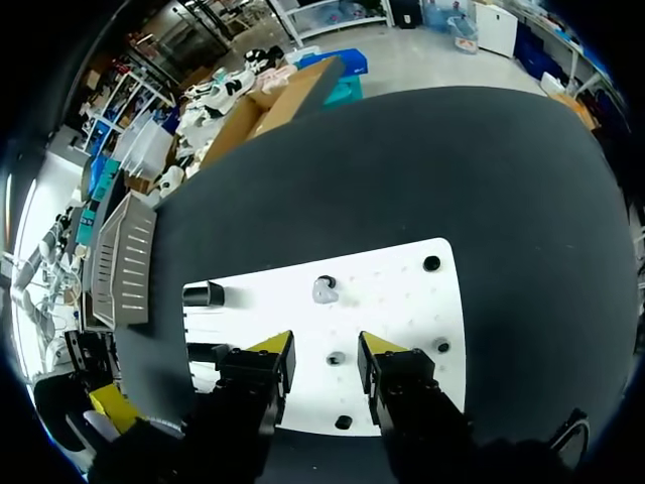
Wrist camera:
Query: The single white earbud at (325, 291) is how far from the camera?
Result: That's 14cm.
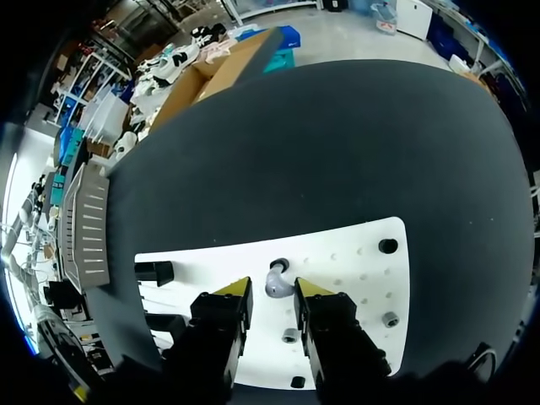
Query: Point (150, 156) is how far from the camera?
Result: That's 21cm.
